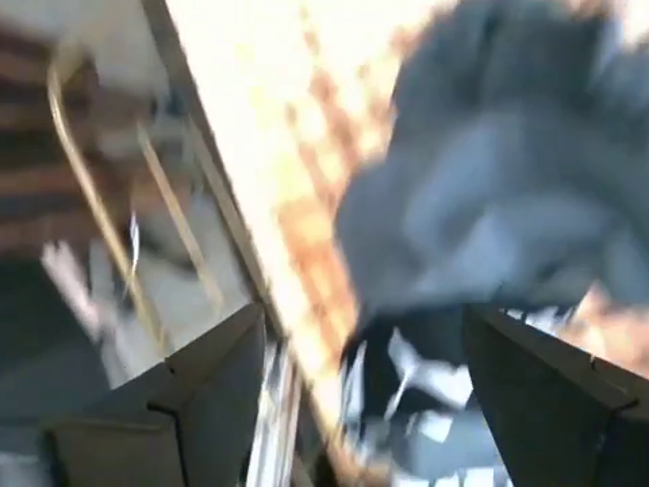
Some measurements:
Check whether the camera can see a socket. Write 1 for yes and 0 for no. 0
